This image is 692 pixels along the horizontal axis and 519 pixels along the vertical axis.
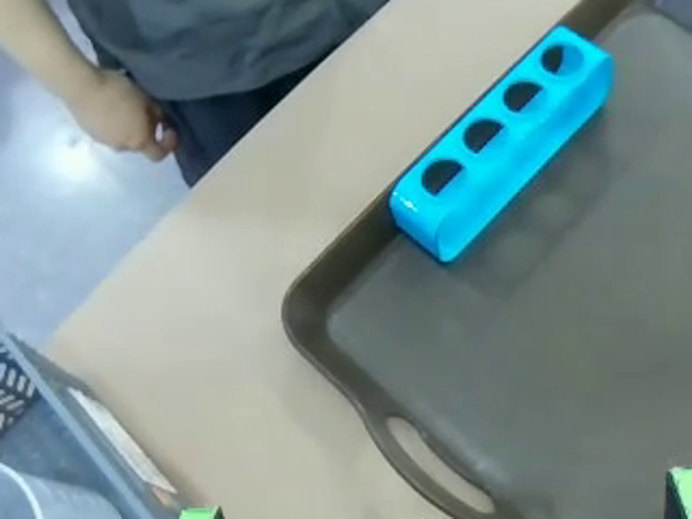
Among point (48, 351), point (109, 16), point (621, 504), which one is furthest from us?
point (109, 16)

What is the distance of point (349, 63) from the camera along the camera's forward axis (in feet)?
1.93

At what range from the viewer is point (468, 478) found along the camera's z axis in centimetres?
45.4

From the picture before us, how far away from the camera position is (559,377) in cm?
46.7

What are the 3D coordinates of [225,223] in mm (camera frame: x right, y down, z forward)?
(-86, -26, 558)

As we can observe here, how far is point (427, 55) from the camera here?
0.58m

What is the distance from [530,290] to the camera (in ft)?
1.61

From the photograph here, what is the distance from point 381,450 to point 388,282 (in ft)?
0.39

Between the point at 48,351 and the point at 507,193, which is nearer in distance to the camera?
the point at 507,193

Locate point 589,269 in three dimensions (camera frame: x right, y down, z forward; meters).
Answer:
(0.156, 0.006, 0.488)

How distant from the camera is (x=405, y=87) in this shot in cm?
57.1

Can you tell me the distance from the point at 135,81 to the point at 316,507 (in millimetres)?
453

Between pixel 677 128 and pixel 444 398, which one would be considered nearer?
pixel 444 398

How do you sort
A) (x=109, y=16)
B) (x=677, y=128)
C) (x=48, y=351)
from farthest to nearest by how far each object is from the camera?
(x=109, y=16), (x=48, y=351), (x=677, y=128)

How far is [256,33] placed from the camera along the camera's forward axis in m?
0.66

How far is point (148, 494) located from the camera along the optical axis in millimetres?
408

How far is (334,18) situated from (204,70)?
0.12 meters

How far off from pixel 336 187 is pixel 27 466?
11.64 inches

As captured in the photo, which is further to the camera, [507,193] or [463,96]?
[463,96]

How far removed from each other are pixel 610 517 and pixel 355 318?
20.4cm

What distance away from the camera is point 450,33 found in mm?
583

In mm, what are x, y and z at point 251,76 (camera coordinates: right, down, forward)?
(-85, -165, 695)

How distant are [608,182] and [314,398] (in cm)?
24.2
